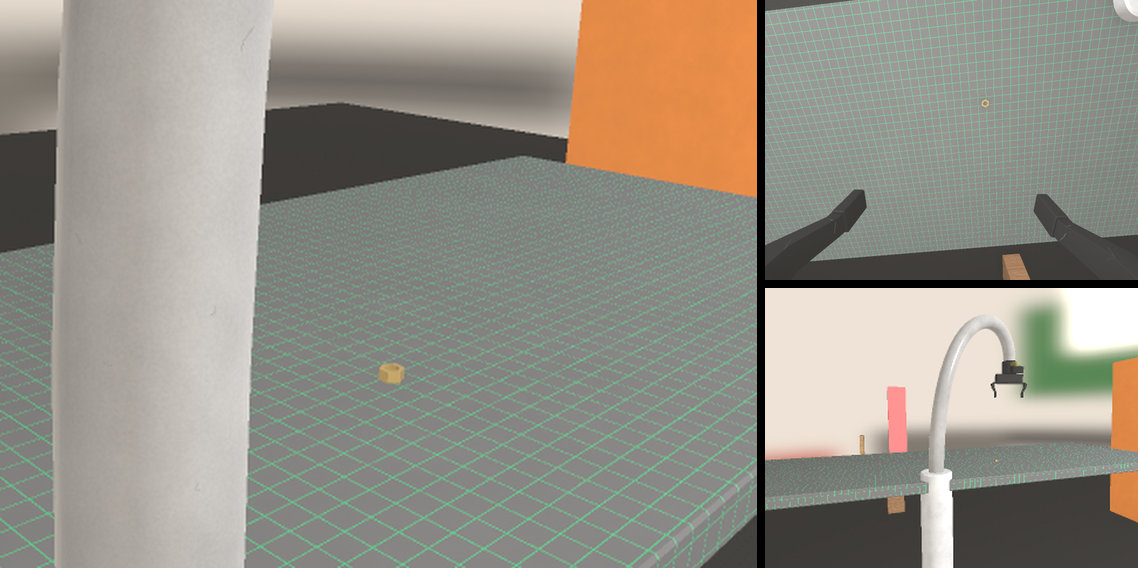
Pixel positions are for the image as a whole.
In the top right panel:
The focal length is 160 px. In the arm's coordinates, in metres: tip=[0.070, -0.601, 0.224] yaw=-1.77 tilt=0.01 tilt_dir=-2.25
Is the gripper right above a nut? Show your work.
Nut: at (987, 104)
Where the gripper would land: (950, 123)
Offset right in the picture ≈ 0.070 m
Offset up in the picture ≈ 0.042 m
Picture right, in the arm's axes = (cos(yaw), sin(yaw)) = (cos(-1.77), sin(-1.77)) = (-0.198, -0.980)
Picture up, in the arm's axes = (-sin(yaw), cos(yaw)) = (0.980, -0.198)
Move = offset right × picture right + offset up × picture up = 0.070 × (-0.198, -0.980) + 0.042 × (0.980, -0.198) = (0.027, -0.077) m
Target = tip + move = (0.070, -0.601) + (0.027, -0.077) = (0.097, -0.678) m
Distance to move = √(0.027² + (-0.077)²) = 0.082 m
Lined up (within 0.02 m)? 0.082 ≥ 0.02, so no
